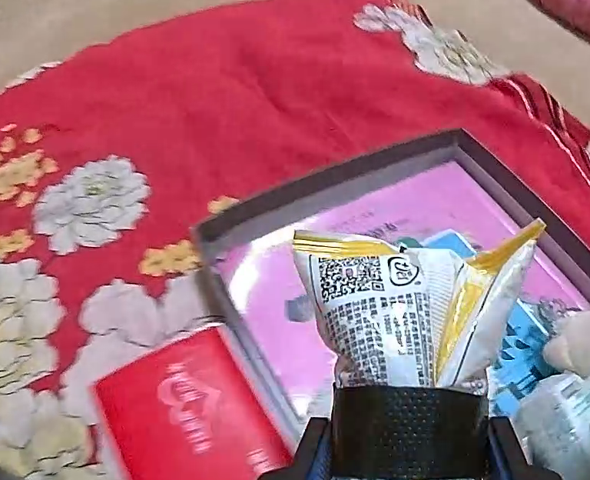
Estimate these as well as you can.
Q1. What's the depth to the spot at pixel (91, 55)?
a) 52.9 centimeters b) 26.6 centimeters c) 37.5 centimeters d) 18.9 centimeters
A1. a

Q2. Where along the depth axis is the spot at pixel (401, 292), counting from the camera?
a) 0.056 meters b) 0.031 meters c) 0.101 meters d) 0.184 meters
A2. c

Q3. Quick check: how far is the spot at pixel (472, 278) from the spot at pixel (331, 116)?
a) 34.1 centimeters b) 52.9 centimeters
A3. a

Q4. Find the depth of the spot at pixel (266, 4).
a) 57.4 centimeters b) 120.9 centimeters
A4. a

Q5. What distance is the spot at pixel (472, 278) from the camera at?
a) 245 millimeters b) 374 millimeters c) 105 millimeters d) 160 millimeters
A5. c

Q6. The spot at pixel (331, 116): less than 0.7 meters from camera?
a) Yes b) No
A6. a

